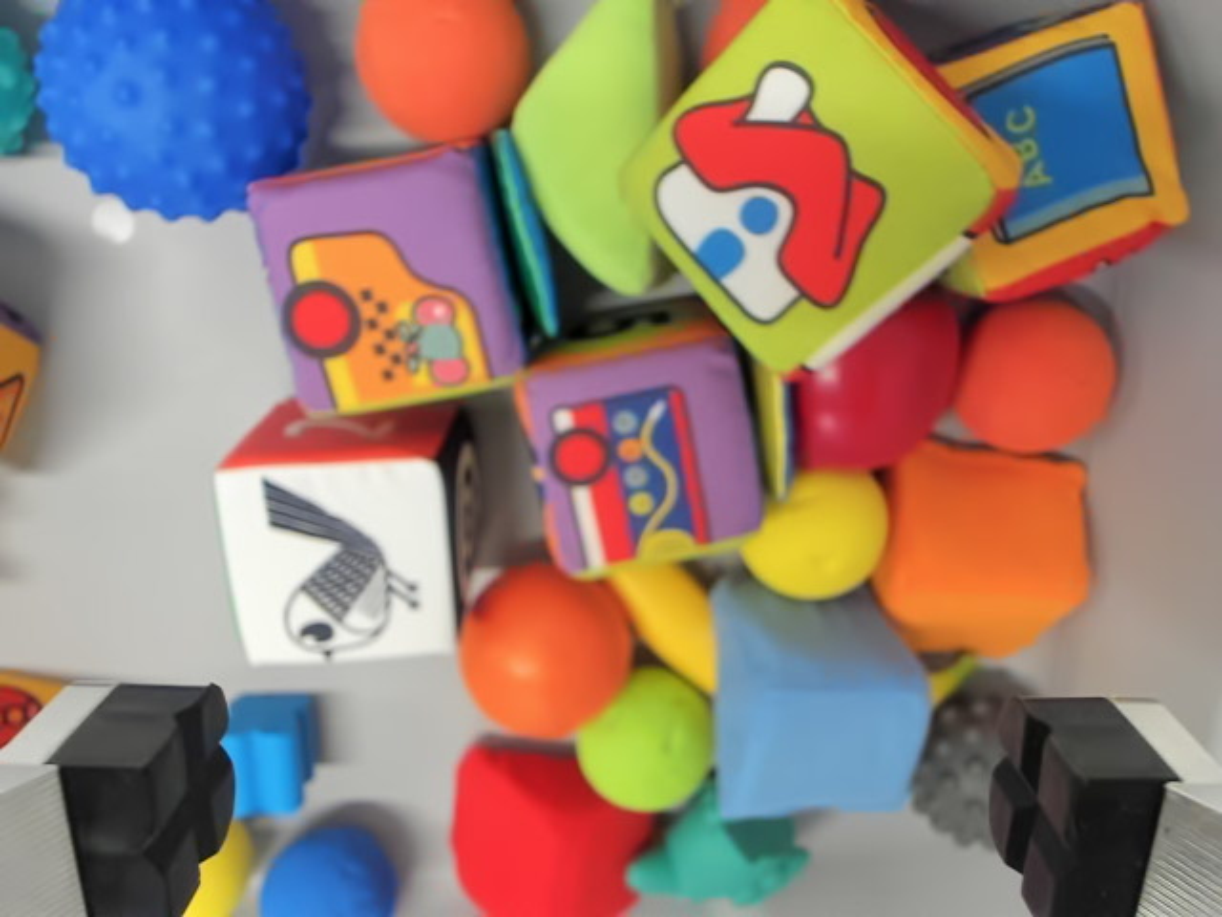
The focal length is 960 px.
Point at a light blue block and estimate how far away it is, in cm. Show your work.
Position in the image: (818, 698)
Edge pixels: (715, 700), (929, 695)
Size in the image = sqrt((929 - 715)^2 + (700 - 695)^2) = 214 px
Actual size: about 8.3 cm
Depth = focal length * actual size / size in the image = 960 * 8.3 / 214 = 37.2 cm
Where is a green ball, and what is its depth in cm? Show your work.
Position in the image: (646, 738)
Edge pixels: (604, 797), (700, 693)
Size in the image = sqrt((700 - 604)^2 + (797 - 693)^2) = 142 px
Actual size: about 6.0 cm
Depth = focal length * actual size / size in the image = 960 * 6.0 / 142 = 40.6 cm
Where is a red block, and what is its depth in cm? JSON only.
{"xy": [535, 830], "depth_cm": 42.5}
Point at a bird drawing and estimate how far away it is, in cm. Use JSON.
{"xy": [340, 554], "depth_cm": 34.4}
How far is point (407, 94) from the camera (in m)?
0.322
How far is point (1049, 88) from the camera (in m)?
0.309
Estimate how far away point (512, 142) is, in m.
0.313
